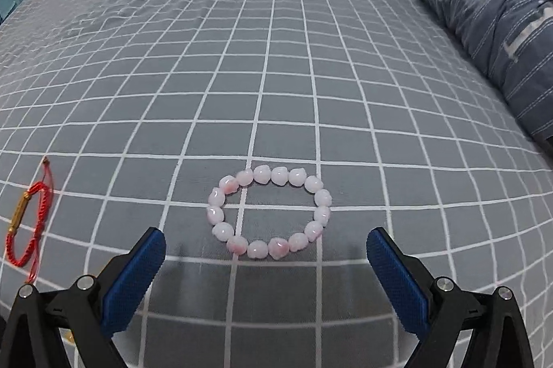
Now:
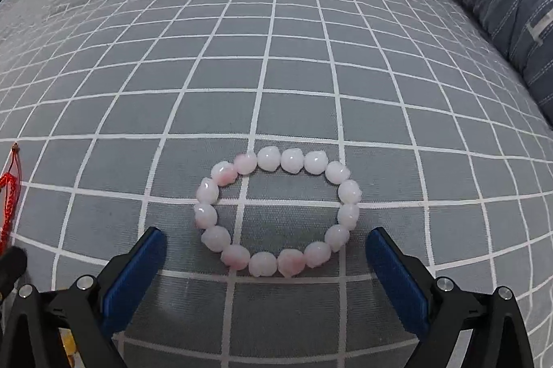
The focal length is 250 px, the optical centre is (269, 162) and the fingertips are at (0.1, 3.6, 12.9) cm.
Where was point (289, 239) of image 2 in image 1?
[277, 232]
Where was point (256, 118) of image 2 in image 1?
[252, 144]
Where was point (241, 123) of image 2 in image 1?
[241, 148]
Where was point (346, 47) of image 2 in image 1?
[328, 81]
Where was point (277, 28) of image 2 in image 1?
[270, 66]
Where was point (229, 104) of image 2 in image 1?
[231, 132]
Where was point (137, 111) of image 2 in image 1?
[158, 137]
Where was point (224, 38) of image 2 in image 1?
[226, 75]
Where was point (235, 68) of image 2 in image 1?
[236, 103]
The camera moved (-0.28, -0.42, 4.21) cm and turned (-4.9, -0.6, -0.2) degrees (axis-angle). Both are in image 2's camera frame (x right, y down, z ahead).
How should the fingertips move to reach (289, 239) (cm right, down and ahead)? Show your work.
Match in image 1: (277, 232)
Lens distortion: small
Without the rotation = (277, 232) rotated by (4.9, 0.6, 0.2) degrees = (279, 209)
Parallax in y = 209 - 239 = -30 px
Pixels from centre = 209 - 162 = 47 px
Depth = (focal length · move down - pixels from centre · move ahead) / parallax = (250 · (-0.42) - 47 · 4.21) / (-30) = (-105 - 197.87) / (-30) = -302.87 / (-30) = 10.1 cm
Right of the camera = (x - centre x) · depth / focal length = (289 - 269) · 10.1 / 250 = 0.8 cm
Down from the camera = (y - centre y) · depth / focal length = (239 - 162) · 10.1 / 250 = 3.1 cm
From the fingertips = (right, down, depth) - fingertips = (0.8, 3.1, 10.1) - (0.1, 3.6, 12.9) = (0.7, -0.5, -2.8) cm
If I closed now, would that point be between the fingertips? maybe
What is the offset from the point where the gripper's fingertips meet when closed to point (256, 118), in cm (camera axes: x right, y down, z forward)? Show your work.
Match in image 1: (252, 144)
Lens distortion: small
Without the rotation = (252, 144) rotated by (4.9, 0.6, 0.2) degrees = (255, 122)
Parallax in y = 122 - 118 = 4 px, too small to triangulate
Estimated depth ≈ 14.1 cm
Right of the camera = (x - centre x) · depth / focal length = (256 - 269) · 14.1 / 250 = -0.7 cm
Down from the camera = (y - centre y) · depth / focal length = (118 - 162) · 14.1 / 250 = -2.5 cm
From the fingertips = (right, down, depth) - fingertips = (-0.7, -2.5, 14.1) - (0.1, 3.6, 12.9) = (-0.8, -6.1, 1.2) cm
If I closed now, would that point be between the fingertips? no
